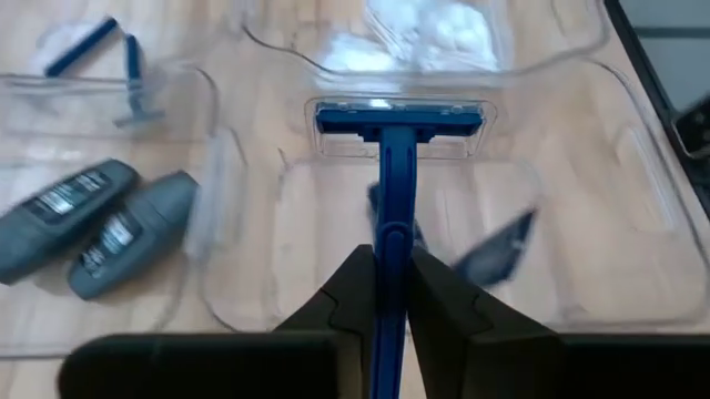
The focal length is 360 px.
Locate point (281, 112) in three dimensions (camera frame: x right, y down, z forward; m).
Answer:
(-0.072, -0.085, 0.336)

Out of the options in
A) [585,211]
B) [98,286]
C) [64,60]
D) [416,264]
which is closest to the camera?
[416,264]

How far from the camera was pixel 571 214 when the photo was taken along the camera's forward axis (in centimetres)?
30.3

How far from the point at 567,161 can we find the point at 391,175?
11.63 inches

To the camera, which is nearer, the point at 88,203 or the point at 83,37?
the point at 88,203

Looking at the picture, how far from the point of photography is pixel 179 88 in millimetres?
345

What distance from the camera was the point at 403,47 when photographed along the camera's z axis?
1.061 feet

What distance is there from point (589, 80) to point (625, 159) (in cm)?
9.4

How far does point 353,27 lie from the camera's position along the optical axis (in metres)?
0.387

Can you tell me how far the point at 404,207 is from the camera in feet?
0.306

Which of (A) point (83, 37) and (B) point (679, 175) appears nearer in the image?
(B) point (679, 175)

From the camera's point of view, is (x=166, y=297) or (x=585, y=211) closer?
(x=166, y=297)

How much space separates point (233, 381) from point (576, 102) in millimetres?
408

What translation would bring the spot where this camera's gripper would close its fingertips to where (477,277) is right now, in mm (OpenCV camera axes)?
(62, 26, 106)

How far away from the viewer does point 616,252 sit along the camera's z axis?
29.0 cm

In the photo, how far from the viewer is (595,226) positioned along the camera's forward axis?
0.298 m

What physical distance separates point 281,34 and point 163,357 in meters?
0.400

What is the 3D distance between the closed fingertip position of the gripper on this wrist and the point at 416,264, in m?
0.019

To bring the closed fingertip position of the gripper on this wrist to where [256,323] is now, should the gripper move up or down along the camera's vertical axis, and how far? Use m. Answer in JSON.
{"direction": "down", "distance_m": 0.068}

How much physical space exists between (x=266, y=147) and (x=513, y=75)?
25.4 centimetres

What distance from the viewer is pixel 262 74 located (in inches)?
13.97

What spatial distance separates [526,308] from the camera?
269mm

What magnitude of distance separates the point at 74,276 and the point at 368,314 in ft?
0.882

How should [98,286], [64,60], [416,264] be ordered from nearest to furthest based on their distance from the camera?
[416,264]
[98,286]
[64,60]

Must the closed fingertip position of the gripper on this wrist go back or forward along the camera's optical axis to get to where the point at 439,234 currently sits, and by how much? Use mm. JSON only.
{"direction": "forward", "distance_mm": 181}

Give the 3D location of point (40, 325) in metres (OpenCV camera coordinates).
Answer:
(-0.226, 0.087, 0.253)

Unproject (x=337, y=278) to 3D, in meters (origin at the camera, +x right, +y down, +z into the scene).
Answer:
(-0.005, 0.017, 0.082)
